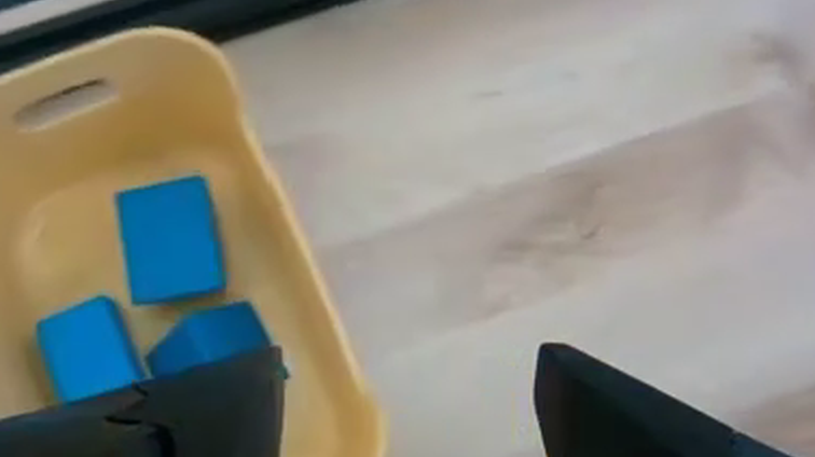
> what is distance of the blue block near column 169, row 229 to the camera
Around 9.3 inches.
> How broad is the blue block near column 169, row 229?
Around 1.3 inches.
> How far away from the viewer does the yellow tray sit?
Around 9.4 inches.
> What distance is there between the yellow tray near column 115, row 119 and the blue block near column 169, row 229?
Around 1.7 inches.
